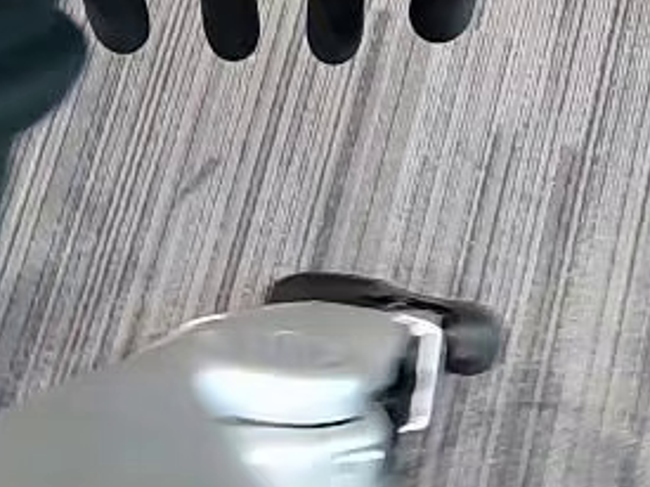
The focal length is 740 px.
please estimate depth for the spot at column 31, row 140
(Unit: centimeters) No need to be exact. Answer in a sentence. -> I'd say 57 cm.
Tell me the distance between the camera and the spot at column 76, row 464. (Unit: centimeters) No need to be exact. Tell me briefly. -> Approximately 17 cm.
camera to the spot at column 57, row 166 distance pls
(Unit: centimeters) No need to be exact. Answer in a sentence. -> It's about 57 cm away.
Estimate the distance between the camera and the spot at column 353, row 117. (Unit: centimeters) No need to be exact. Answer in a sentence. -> The depth is 59 cm.
